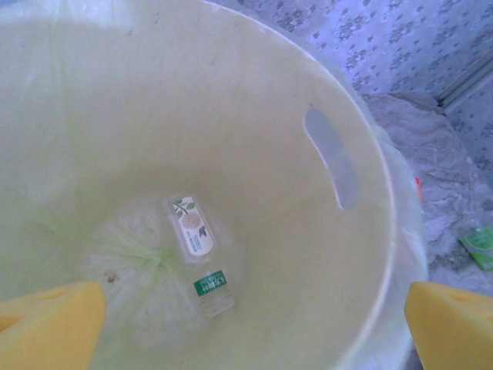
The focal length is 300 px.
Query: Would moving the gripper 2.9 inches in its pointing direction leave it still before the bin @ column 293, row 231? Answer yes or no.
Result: Yes.
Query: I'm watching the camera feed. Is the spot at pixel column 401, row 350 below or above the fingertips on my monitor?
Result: Below.
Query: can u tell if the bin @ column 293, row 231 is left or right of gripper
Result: Right.
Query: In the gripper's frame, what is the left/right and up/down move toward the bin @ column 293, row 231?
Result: Right 1.5 inches, then down 3.7 inches.
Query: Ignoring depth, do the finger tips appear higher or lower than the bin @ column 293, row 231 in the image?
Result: Lower.
